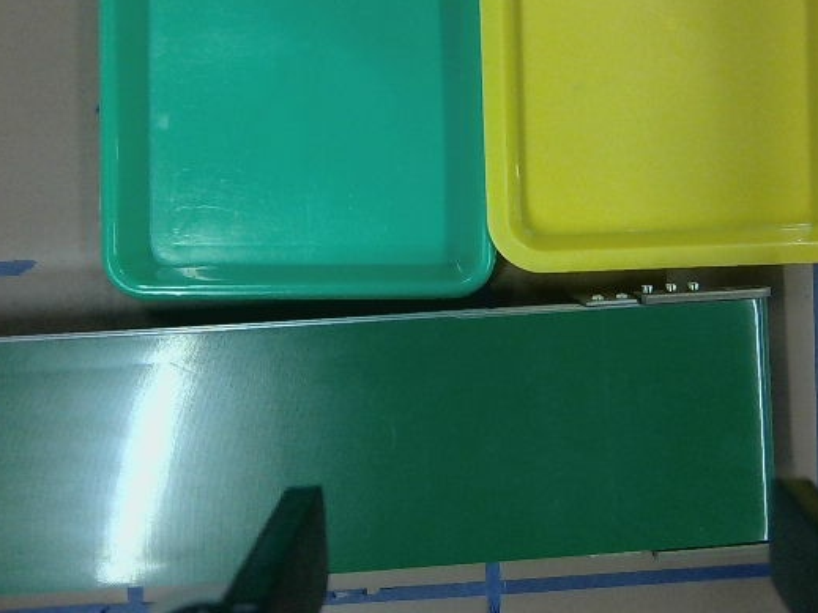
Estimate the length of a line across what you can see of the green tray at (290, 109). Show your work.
Real span ≈ 24.4 cm
Edges: (102, 78), (479, 75)
Span in pixels = √((479 - 102)² + (78 - 75)²) = 377 px
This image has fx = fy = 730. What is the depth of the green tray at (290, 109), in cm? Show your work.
Depth = focal length × real span / span in pixels = 730 × 24.4 / 377 = 47.2 cm
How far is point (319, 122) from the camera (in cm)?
49.7
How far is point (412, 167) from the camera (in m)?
0.500
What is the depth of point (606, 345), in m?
0.440
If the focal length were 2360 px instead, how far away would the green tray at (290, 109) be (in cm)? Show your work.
Depth = focal length × real span / span in pixels = 2360 × 24.4 / 377 = 152.7 cm
